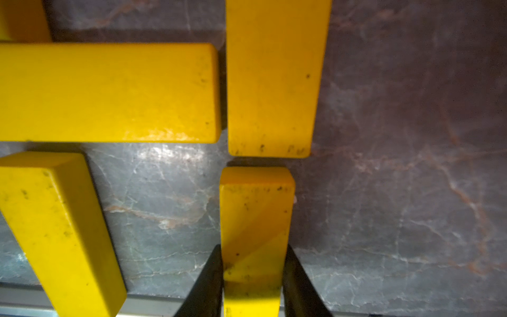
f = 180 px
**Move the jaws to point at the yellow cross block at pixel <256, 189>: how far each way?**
I'd say 0.2 centimetres right and 4.4 centimetres up.

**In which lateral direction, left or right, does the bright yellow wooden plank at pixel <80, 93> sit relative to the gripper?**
From what I can see, left.

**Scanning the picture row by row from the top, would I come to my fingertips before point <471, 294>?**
Yes.

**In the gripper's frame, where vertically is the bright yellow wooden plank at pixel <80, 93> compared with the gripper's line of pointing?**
Target offset 7.9 centimetres up.

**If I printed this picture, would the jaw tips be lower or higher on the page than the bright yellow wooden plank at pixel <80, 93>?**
In the picture, the jaw tips appear lower than the bright yellow wooden plank at pixel <80, 93>.

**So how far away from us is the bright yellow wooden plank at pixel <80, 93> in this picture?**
Depth: 5.8 centimetres.

